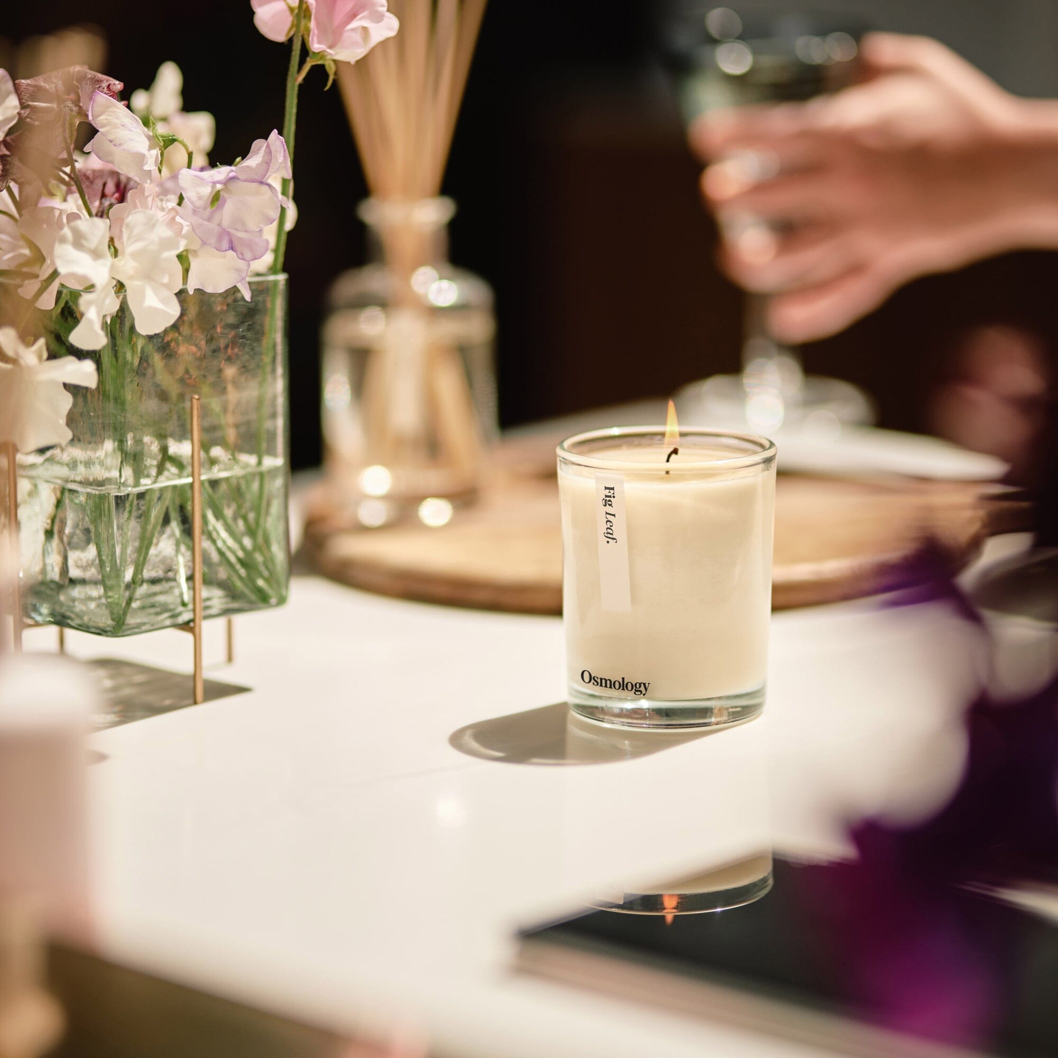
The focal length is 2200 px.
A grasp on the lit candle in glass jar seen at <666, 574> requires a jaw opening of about 65 millimetres.
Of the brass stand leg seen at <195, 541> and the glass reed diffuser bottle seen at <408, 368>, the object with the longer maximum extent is the glass reed diffuser bottle.
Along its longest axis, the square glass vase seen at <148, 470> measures 129 millimetres.
